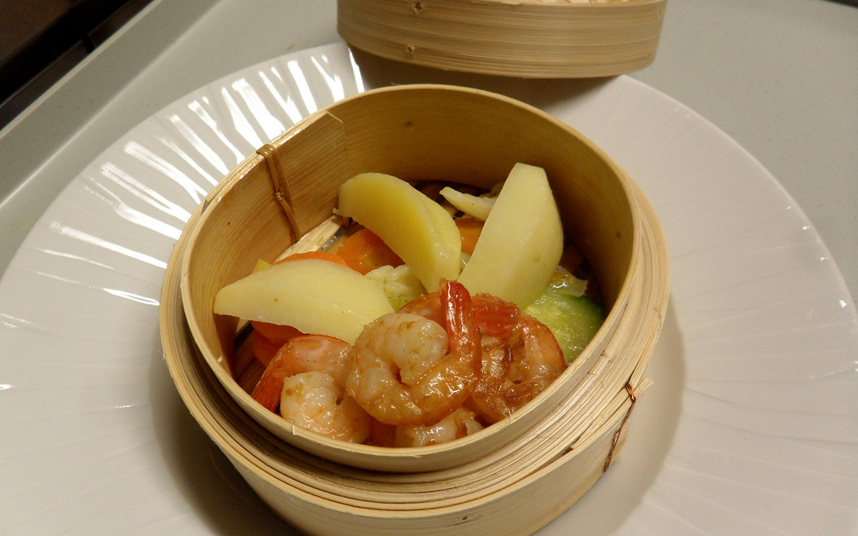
So how far away from us is the green vegetable piece near (x=567, y=320) in this picture, in meters? A rough figure will do.
The depth is 0.24 m.
So how far away from us is the cooked shrimp near (x=505, y=354) in this picture, in meters? A rough figure will do.
The depth is 0.20 m.
So how far away from us is point (x=830, y=402) in this picture, in meters? A rough figure will do.
The depth is 0.22 m.
